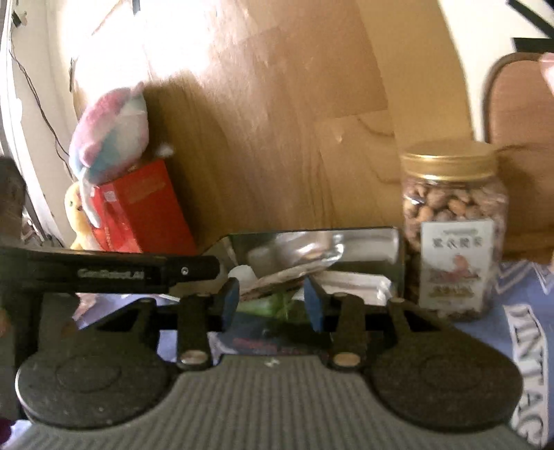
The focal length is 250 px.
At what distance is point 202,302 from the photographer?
8.7 cm

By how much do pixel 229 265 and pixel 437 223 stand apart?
0.752ft

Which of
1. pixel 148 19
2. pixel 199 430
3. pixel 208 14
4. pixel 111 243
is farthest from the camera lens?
pixel 111 243

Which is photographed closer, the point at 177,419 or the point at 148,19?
the point at 177,419

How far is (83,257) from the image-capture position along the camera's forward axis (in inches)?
3.84

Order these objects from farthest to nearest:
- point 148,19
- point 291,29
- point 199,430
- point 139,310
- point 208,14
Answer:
1. point 148,19
2. point 208,14
3. point 291,29
4. point 139,310
5. point 199,430

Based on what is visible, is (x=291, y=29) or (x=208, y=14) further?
(x=208, y=14)

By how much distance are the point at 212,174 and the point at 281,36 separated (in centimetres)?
21.9

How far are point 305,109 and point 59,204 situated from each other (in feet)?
2.349

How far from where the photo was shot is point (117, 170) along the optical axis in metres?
0.319

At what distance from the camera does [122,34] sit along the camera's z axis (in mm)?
311

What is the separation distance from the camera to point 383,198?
272 millimetres

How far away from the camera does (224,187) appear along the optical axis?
1.223 ft

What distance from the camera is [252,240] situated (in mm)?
291

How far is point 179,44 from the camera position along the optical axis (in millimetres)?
279

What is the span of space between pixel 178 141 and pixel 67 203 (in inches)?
12.41

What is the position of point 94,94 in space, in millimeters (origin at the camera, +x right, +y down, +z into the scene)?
(-385, -280, 419)

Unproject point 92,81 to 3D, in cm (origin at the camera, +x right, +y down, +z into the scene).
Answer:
(-38.5, -30.6, 40.3)

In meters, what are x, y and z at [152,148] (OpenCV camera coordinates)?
(-0.201, -0.127, 0.400)

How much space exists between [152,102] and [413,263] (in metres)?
0.418

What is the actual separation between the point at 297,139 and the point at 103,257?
0.785ft

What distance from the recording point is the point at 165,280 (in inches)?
5.25

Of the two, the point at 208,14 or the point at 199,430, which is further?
the point at 208,14
